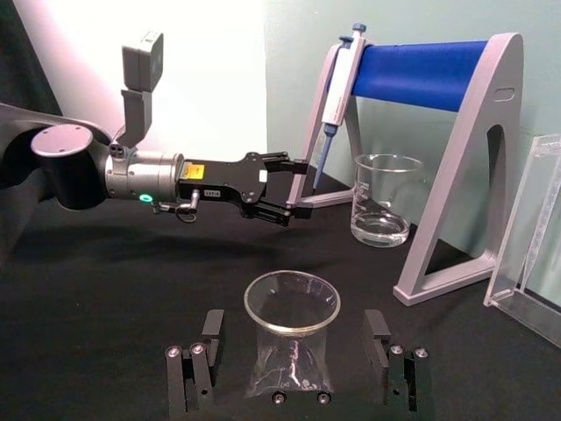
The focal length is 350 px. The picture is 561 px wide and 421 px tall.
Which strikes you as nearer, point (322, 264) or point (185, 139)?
point (322, 264)

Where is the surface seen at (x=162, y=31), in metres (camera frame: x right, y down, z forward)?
(-0.303, -0.471, 0.898)

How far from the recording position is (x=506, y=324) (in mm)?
349

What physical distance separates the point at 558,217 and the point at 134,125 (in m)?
0.439

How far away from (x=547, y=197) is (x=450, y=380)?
0.195 metres

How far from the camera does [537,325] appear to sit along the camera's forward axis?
342mm

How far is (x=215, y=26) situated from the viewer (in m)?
0.935

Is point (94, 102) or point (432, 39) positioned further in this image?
point (94, 102)

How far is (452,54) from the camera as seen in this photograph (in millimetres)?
348

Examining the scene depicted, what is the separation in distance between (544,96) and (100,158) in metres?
0.473

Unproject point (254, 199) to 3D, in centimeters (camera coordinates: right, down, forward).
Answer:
(-2.5, -1.2, 36.2)

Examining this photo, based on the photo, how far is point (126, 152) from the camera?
35.8 centimetres

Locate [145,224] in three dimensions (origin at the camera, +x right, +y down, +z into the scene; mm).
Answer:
(-215, 22, 559)

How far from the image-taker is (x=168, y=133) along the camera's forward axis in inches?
39.76

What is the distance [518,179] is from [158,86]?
2.882 feet

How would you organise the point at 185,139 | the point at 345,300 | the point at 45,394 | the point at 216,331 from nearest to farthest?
the point at 216,331 < the point at 45,394 < the point at 345,300 < the point at 185,139

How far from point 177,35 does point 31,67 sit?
1.234ft

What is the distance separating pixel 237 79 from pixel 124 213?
1.922ft

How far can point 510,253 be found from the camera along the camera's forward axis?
1.158 ft

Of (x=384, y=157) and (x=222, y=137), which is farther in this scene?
(x=222, y=137)

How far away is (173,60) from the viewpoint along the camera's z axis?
3.068ft

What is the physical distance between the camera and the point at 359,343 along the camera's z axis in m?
0.327

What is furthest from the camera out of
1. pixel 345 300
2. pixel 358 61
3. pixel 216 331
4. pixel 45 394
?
pixel 358 61
